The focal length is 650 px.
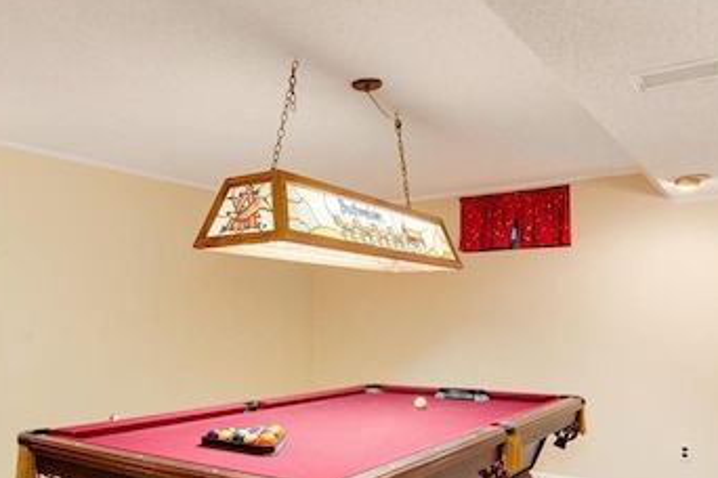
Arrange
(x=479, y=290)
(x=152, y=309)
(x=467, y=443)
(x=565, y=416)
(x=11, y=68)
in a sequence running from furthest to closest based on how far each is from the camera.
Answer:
(x=479, y=290)
(x=152, y=309)
(x=565, y=416)
(x=11, y=68)
(x=467, y=443)

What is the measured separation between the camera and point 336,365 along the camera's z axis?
6243 mm

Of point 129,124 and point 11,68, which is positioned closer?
point 11,68

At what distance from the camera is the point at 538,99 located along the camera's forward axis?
344 centimetres

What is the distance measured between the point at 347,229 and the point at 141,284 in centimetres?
241

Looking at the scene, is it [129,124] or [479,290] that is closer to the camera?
[129,124]

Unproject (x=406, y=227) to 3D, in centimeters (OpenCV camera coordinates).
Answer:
(21, -4, 324)

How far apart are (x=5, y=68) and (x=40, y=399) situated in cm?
210

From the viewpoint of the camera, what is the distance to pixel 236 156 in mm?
4354

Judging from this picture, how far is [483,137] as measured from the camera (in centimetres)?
409

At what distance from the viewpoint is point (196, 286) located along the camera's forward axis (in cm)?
507

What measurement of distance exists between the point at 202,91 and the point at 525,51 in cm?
144

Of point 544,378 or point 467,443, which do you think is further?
point 544,378

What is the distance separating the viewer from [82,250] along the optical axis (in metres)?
4.20

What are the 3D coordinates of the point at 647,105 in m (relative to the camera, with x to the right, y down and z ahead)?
(1.15, -0.52, 2.91)

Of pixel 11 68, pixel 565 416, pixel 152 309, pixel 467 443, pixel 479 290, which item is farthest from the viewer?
pixel 479 290

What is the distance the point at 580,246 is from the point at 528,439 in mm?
2604

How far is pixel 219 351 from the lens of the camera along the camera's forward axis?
5.22 metres

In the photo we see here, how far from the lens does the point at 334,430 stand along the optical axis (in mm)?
2727

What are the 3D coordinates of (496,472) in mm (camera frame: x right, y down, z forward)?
(580, 1008, 2783)

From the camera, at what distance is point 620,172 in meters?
5.15

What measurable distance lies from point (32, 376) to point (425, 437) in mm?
2608

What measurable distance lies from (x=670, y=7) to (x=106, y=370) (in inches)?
147
